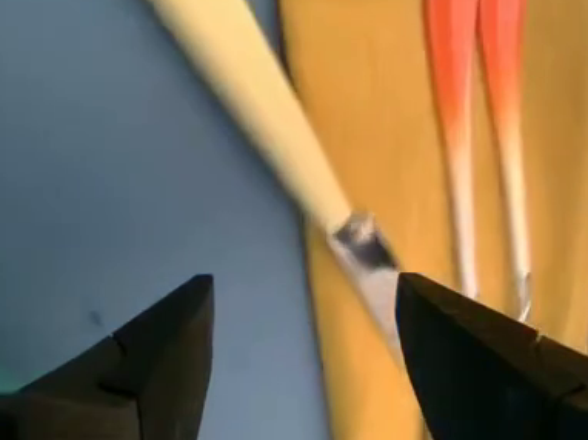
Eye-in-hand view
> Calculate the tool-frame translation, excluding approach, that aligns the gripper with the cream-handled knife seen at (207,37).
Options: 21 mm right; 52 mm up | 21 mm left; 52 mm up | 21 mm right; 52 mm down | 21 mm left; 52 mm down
21 mm left; 52 mm up
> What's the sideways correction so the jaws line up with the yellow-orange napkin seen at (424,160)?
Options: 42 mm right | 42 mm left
42 mm right
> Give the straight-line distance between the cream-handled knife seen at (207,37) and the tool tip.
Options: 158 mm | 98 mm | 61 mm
61 mm
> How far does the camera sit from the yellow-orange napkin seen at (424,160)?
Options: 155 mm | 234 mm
155 mm
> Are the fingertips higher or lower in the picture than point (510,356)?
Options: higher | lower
higher
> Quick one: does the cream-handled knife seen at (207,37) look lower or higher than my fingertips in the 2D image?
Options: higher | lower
higher
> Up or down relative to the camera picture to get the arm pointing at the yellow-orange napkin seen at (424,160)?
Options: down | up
up
